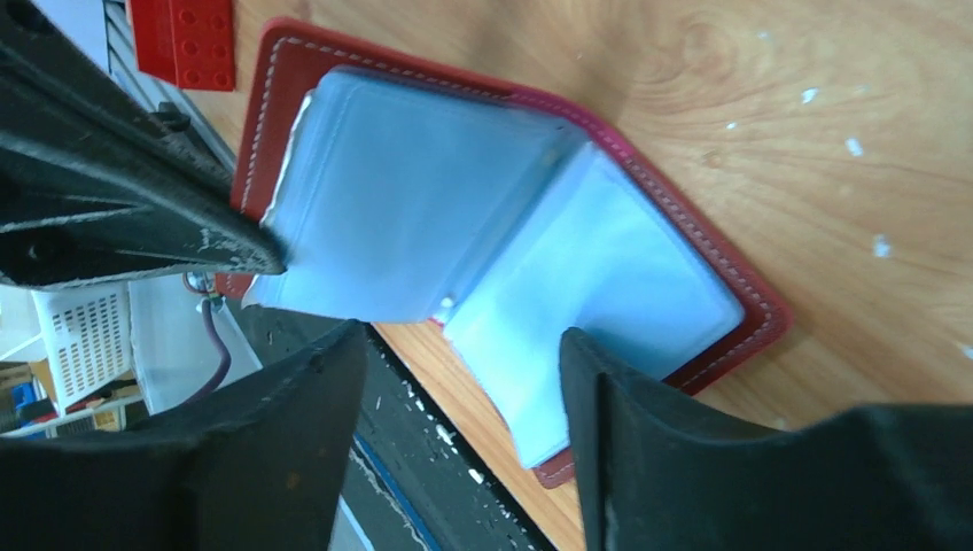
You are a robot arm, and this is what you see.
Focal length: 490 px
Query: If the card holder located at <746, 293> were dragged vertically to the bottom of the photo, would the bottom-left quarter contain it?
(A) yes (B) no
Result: B
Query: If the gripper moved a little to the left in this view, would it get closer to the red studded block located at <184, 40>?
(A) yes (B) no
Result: A
